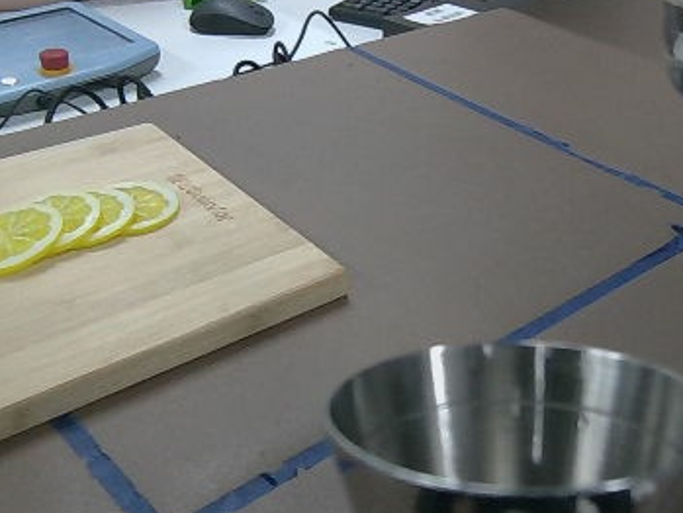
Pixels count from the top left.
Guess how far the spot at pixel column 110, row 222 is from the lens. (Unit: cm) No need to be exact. 52 cm
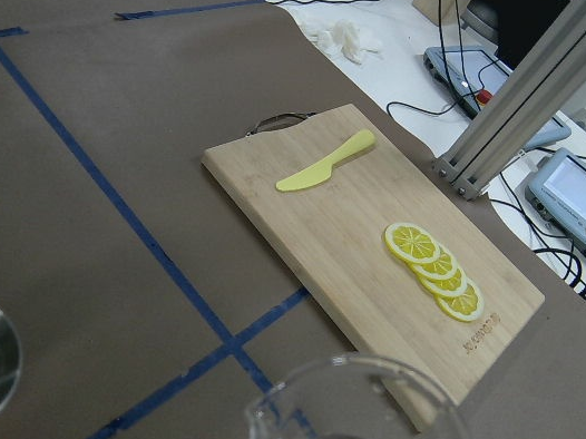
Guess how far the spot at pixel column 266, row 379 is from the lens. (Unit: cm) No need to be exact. 41 cm
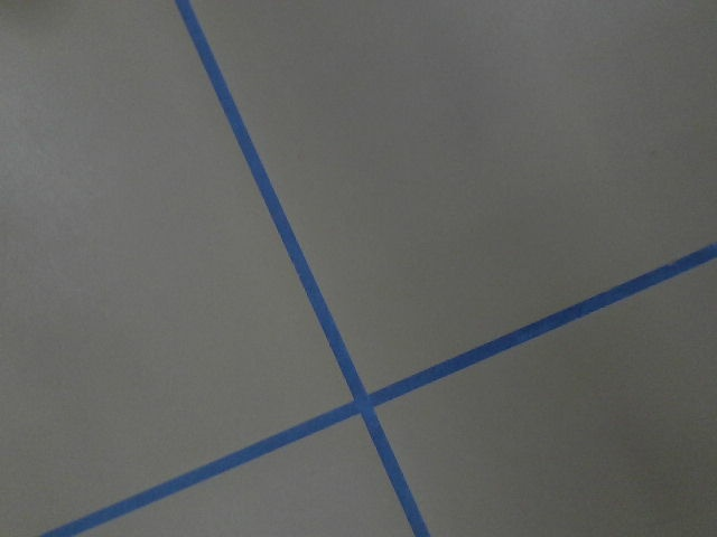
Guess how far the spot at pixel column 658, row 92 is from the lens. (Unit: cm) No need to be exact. 36 cm
